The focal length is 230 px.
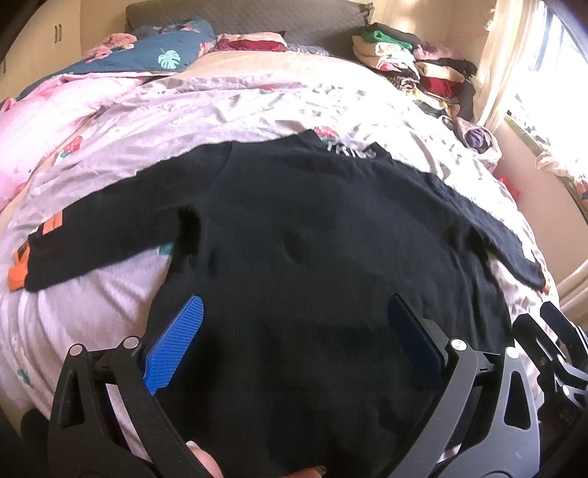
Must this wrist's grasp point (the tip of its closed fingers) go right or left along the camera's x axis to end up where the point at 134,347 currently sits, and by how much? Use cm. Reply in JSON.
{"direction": "left", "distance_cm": 5.8}

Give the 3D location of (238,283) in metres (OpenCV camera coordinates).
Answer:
(-0.045, 0.040, 0.181)

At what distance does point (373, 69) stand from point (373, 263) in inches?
65.97

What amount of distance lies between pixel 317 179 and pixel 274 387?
23.0 centimetres

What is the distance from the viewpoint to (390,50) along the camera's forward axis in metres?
1.078

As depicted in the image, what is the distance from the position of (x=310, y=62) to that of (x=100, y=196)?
1.244m

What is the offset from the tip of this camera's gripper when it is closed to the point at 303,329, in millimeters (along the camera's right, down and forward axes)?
(7, 37, 31)

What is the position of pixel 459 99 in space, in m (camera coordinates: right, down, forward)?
(1.366, -1.113, 1.233)

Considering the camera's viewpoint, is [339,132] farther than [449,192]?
Yes

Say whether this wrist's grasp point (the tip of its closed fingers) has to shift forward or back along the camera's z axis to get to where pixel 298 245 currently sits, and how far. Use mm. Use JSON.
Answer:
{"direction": "forward", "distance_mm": 91}

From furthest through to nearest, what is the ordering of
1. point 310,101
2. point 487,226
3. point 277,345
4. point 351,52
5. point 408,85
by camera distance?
1. point 351,52
2. point 408,85
3. point 310,101
4. point 487,226
5. point 277,345

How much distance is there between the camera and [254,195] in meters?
0.248

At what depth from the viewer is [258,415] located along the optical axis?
12.5cm

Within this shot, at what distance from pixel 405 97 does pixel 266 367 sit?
1119mm

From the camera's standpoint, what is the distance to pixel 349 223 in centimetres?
24.2

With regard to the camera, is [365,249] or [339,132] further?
[339,132]

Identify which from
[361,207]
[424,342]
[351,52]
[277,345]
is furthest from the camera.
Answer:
[351,52]

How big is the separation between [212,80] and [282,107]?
0.722 feet

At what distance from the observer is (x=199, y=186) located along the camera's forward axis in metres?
0.239

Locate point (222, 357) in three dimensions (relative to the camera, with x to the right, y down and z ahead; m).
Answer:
(-0.050, 0.087, 0.139)

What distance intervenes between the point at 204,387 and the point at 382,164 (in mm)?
366

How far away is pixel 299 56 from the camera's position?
1.110 metres

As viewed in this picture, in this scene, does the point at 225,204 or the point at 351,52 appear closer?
the point at 225,204

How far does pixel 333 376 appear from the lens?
0.149 metres

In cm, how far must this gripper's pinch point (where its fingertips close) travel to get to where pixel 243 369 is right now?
7.1

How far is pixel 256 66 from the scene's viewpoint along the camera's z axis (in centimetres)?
78.6

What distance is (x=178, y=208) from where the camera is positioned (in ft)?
0.674
